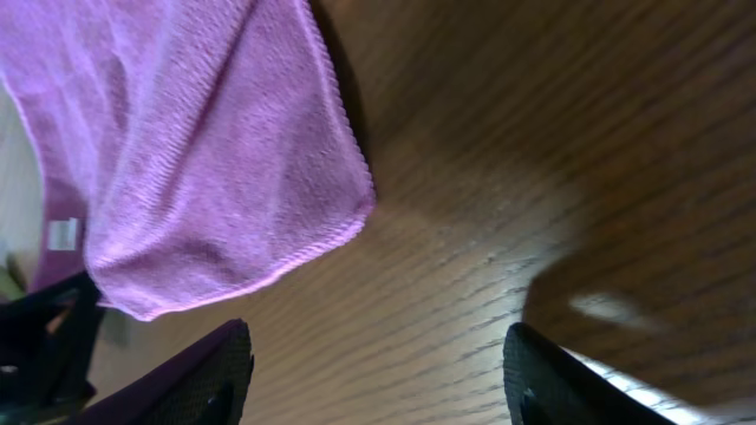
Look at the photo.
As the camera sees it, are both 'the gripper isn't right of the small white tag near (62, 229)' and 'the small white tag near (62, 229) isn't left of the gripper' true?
No.

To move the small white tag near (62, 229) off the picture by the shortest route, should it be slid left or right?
Left.

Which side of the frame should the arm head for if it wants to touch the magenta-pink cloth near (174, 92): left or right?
Left.

